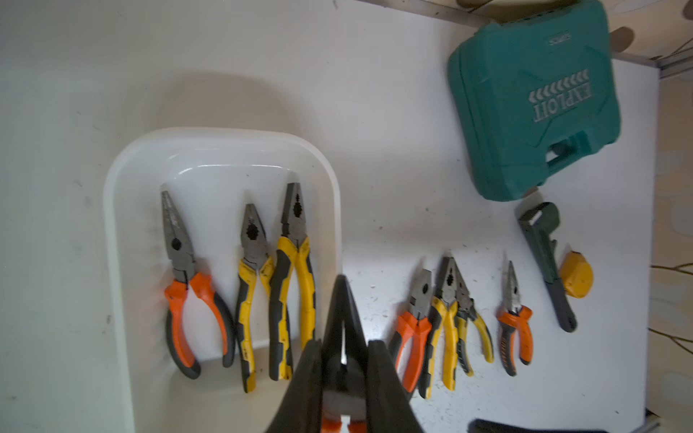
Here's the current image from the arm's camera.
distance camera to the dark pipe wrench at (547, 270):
37.9 cm
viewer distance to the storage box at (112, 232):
16.2 cm
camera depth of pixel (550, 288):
39.3 cm
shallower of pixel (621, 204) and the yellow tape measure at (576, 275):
The yellow tape measure at (576, 275)
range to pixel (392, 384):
6.2 cm
